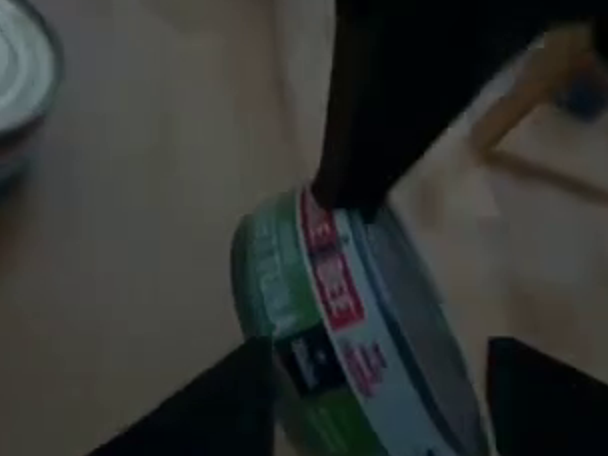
Depth comparison of point (573, 271) and point (141, 253): the farther is point (573, 271).
Depth comparison of point (247, 147) and point (309, 325): the farther is point (247, 147).
Depth comparison of point (47, 237) and point (541, 75): the farther is point (541, 75).
From where the picture was taken, point (79, 87) is about 279 mm away.
Point (79, 87) and point (47, 237) are 79 mm apart.
Straight-line distance, point (141, 253) to point (573, 271): 263 mm.
